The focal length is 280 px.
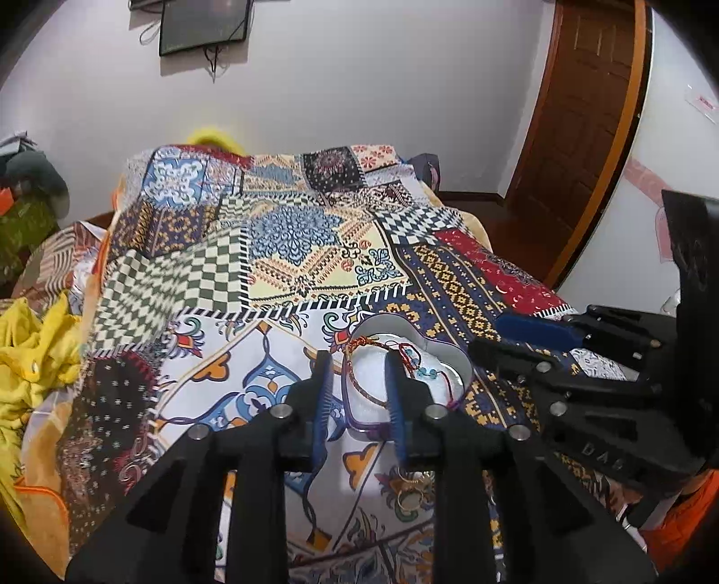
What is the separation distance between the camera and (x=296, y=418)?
79 millimetres

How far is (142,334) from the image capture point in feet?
0.722

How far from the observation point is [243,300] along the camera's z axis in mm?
250

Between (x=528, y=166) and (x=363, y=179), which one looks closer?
(x=363, y=179)

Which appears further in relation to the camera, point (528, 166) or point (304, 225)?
point (528, 166)

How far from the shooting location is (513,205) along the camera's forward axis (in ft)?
6.079

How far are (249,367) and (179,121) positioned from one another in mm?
1326

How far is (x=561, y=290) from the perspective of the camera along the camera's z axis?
3.457ft

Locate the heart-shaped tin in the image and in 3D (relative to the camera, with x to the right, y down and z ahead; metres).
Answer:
[454,359], at (0.073, 0.054, 0.202)

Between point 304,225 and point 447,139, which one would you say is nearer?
point 304,225

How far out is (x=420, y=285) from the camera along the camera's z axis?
0.295 m

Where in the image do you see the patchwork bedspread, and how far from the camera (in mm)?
(287, 251), 300 mm

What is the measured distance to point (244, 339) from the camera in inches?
8.62

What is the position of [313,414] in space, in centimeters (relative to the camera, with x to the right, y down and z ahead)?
(-1.5, 4.0, 8.1)

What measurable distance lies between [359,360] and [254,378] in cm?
8.3

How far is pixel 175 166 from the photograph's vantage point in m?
0.434

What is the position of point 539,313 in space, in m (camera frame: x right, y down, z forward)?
(0.208, 0.027, 0.273)

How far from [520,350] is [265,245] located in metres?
0.275

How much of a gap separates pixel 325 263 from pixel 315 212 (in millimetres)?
107
